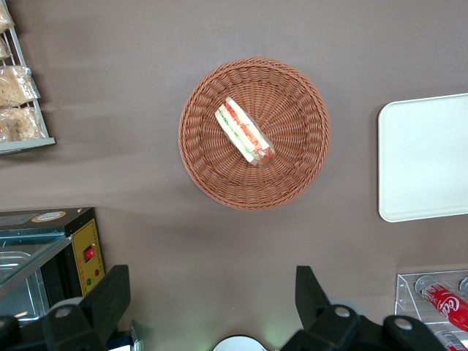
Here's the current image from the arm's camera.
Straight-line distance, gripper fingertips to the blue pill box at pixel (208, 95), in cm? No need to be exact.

I can't tell, because I don't see any blue pill box.

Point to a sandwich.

(245, 133)

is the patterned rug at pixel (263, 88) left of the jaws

I can't spot any patterned rug.

